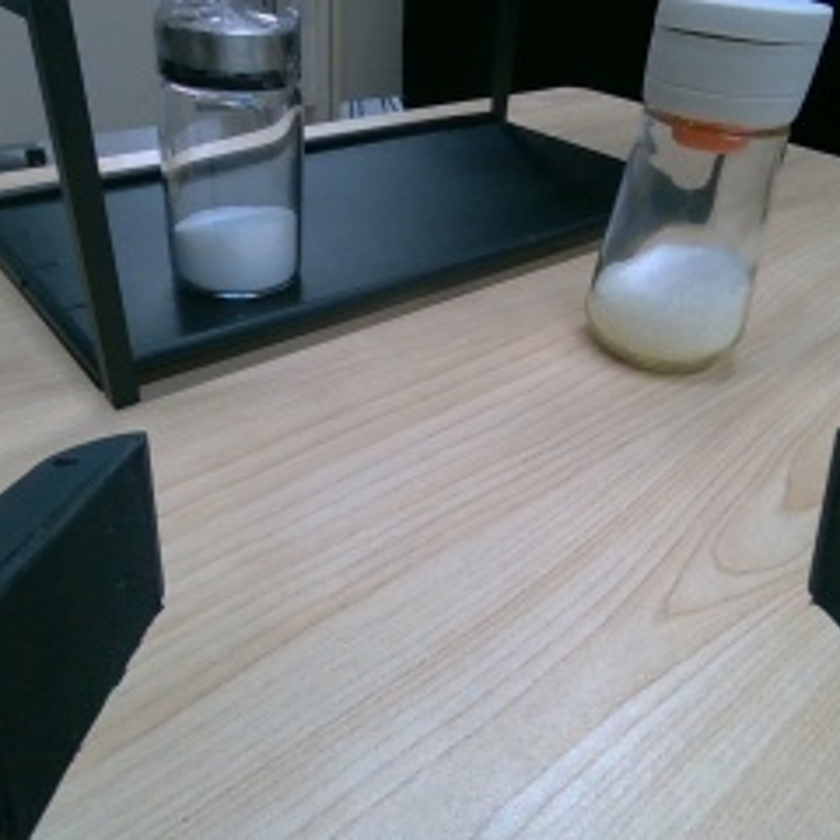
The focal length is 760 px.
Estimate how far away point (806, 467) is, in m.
0.273
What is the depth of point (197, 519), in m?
0.233
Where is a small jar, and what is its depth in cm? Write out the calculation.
Position in the image: (229, 127)
Endpoints: (163, 150), (299, 145)
Size in the image = √((299 - 163)² + (150 - 145)²) = 136 px
Real size ≈ 5.5 cm
Depth = focal length × real size / size in the image = 760 × 5.5 / 136 = 30.7 cm
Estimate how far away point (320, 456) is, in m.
0.262
